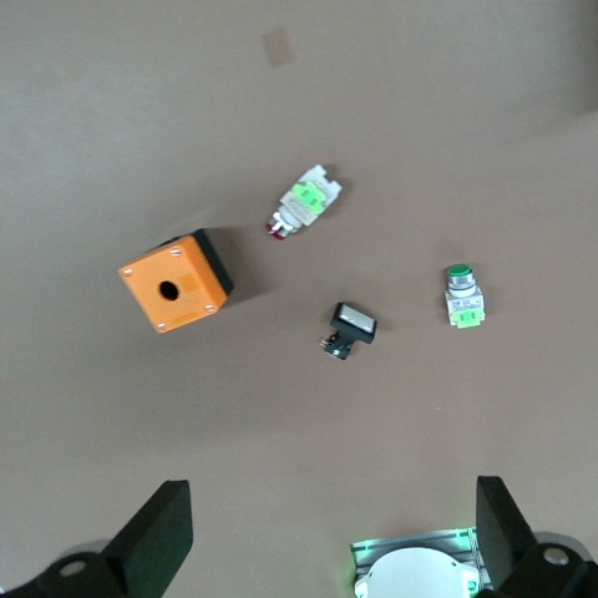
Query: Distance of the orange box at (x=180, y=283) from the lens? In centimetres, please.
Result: Approximately 47.5 centimetres.
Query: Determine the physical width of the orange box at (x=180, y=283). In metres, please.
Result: I'd put it at 0.093 metres.
